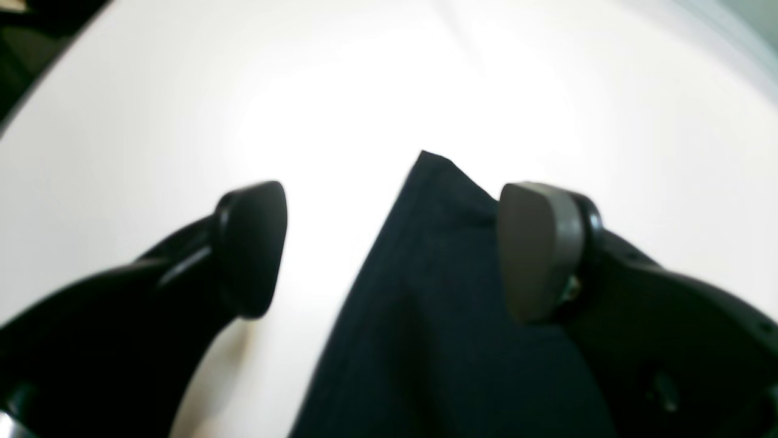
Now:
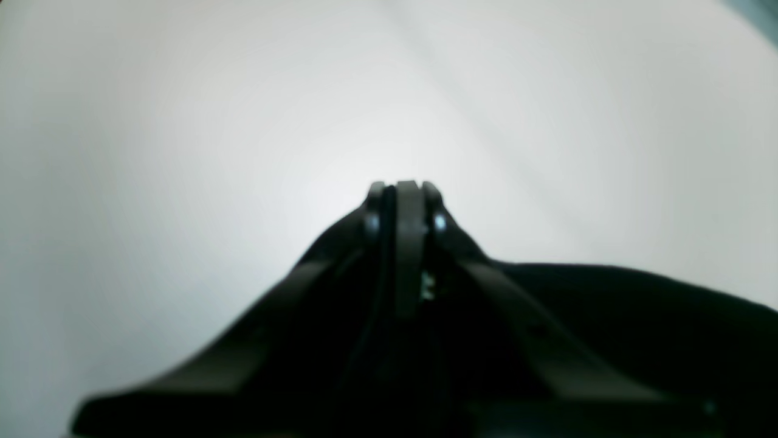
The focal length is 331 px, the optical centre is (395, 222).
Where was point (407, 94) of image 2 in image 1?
[472, 106]
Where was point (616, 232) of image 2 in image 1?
[625, 230]
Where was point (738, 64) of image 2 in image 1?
[736, 112]
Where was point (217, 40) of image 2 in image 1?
[332, 49]
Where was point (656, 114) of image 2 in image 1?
[665, 144]
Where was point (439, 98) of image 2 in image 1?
[496, 112]
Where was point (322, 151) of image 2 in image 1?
[406, 142]
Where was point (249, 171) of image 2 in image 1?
[351, 150]
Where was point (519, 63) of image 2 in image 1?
[560, 92]
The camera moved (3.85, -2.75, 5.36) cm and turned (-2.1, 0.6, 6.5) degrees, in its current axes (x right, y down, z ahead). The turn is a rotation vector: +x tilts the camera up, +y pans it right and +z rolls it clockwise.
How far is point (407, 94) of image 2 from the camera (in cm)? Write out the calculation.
Match in image 1: (472, 106)
Lens distortion: small
With the camera's turn undone = (472, 106) rotated by (2.1, -0.6, -6.5) degrees = (455, 85)
Shift in x = 455 - 407 = 48 px
Pixels from centre = 455 - 395 = 60 px
Depth = (focal length × move right - pixels from centre × move ahead) / shift = (331 × 3.85 - 60 × 5.36) / 48 = (1274.35 - 321.6) / 48 = 952.75 / 48 = 19.8 cm
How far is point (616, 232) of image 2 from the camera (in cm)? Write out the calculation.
Match in image 1: (625, 230)
Lens distortion: small
With the camera's turn undone = (625, 230) rotated by (2.1, -0.6, -6.5) degrees = (619, 192)
Shift in y = 192 - 232 = -40 px
Pixels from centre = 192 - 222 = -30 px
Depth = (focal length × move down - pixels from centre × move ahead) / shift = (331 × (-2.75) - (-30) × 5.36) / (-40) = (-910.25 - (-160.8)) / (-40) = -749.45 / (-40) = 18.7 cm
